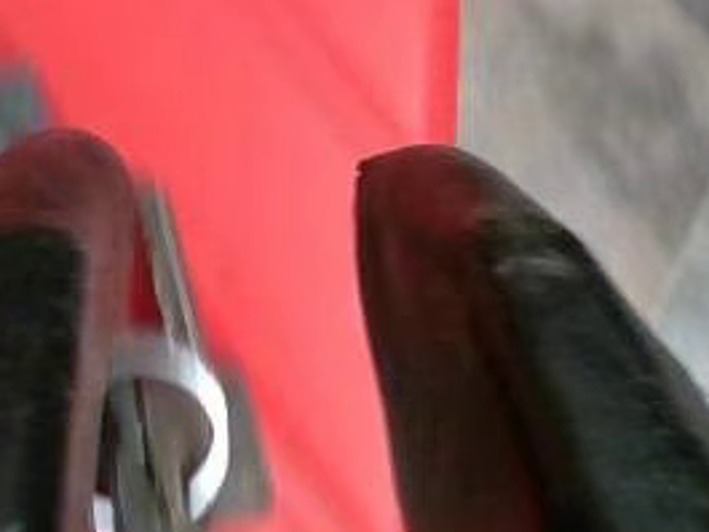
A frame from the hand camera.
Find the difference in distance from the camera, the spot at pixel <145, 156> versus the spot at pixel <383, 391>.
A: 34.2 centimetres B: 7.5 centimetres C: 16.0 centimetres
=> B
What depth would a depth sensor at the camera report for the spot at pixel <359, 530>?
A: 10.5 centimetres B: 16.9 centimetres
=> B
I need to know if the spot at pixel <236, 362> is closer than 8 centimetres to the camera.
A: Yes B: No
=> B
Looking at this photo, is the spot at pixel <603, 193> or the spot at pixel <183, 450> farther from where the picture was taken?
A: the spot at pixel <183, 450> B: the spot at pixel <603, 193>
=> B
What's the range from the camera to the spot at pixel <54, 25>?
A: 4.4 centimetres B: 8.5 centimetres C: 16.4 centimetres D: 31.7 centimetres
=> C
